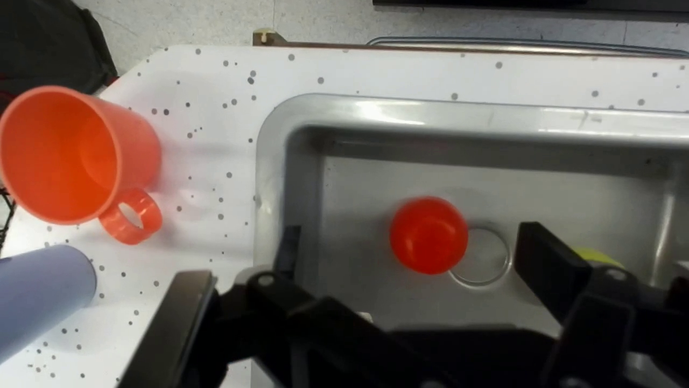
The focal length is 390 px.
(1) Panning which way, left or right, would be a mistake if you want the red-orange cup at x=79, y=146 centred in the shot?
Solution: Right
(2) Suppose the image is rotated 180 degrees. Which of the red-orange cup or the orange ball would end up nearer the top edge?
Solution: The orange ball
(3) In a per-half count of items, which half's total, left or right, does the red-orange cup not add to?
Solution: Right
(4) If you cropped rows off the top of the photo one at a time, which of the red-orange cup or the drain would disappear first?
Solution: The red-orange cup
